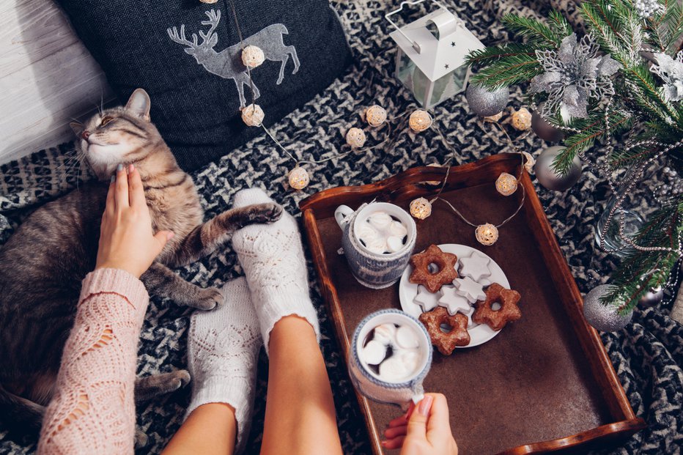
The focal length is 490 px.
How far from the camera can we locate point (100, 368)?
76cm

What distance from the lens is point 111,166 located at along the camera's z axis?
3.57 feet

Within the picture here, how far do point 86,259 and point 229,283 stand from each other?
32cm

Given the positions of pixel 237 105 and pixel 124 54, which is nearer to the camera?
pixel 124 54

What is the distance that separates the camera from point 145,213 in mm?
975

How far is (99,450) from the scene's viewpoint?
0.71 meters

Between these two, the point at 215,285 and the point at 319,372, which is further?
the point at 215,285

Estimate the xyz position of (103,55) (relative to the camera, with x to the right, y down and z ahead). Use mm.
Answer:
(-480, -348, 984)

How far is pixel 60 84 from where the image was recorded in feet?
3.61

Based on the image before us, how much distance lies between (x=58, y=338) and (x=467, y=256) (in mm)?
864

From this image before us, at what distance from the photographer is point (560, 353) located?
963mm

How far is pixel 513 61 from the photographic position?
80cm

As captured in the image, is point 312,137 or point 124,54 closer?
point 124,54

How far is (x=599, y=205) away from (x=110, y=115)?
3.75ft

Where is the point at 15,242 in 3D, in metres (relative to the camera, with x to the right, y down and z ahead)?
(-0.70, 0.03, 1.05)

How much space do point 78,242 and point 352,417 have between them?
71cm

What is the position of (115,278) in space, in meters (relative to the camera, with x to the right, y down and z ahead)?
(-0.39, 0.09, 0.84)

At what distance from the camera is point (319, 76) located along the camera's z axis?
1.26m

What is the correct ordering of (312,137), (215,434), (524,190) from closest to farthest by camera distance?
(215,434), (524,190), (312,137)

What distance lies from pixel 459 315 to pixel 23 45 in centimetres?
104

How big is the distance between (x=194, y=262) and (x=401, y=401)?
660mm

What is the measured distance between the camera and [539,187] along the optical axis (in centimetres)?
118

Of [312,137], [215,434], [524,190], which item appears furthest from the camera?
[312,137]
